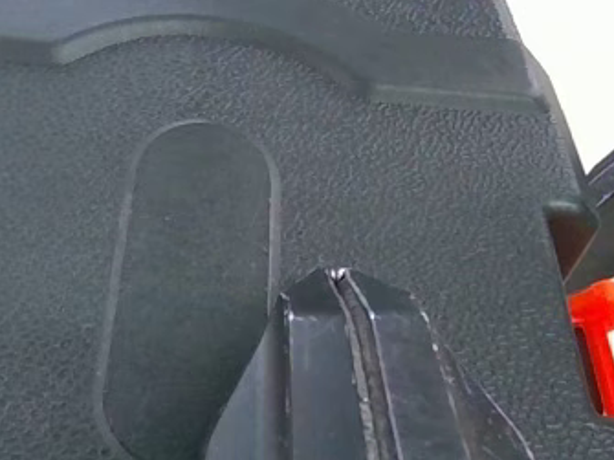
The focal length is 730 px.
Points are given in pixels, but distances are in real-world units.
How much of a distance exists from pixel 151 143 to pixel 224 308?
3.0 cm

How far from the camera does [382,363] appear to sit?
7.0cm

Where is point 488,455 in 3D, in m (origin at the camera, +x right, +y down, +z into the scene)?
(0.016, 0.020, 0.064)

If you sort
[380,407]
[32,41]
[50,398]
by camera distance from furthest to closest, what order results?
[32,41], [50,398], [380,407]

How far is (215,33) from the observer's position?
126mm

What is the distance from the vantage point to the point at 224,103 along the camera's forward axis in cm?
11.8

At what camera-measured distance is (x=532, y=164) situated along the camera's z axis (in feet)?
0.420

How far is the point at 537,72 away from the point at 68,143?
92 millimetres

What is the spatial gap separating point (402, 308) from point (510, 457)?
22mm

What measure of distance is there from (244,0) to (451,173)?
49 mm

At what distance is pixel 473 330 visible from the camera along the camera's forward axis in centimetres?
10.5

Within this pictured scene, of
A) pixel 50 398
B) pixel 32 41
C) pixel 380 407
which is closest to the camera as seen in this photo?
pixel 380 407

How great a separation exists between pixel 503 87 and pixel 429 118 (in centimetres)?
2.1

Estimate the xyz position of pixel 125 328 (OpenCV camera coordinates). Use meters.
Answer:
(-0.024, 0.013, 0.093)

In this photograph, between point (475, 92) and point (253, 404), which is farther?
point (475, 92)

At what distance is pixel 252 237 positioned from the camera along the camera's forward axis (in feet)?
0.346

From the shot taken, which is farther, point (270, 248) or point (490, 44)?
point (490, 44)

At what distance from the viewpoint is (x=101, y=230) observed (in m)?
0.101

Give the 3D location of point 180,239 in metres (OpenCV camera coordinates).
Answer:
(-0.018, 0.001, 0.103)

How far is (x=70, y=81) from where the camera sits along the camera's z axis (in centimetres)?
11.4

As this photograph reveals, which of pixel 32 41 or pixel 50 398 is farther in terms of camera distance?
pixel 32 41

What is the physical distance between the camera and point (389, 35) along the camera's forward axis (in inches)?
5.39
